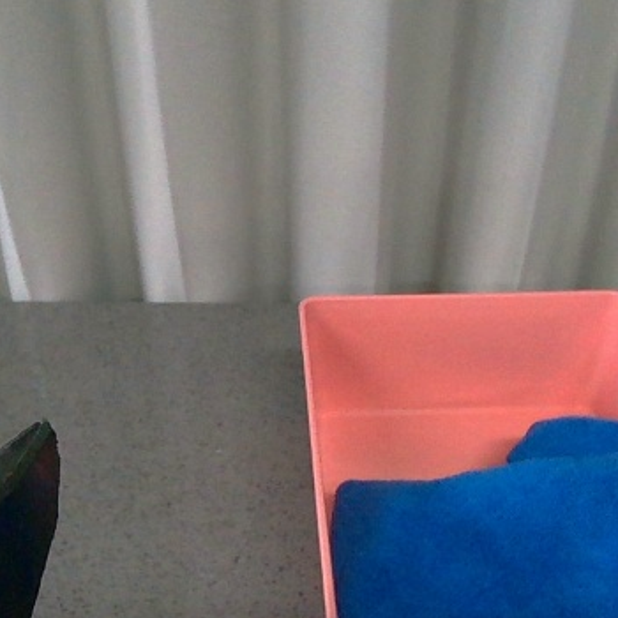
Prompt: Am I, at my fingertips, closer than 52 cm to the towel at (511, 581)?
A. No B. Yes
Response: B

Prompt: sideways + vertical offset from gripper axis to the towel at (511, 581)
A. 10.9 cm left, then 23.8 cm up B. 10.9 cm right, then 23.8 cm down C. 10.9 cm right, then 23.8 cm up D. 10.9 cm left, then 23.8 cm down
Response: B

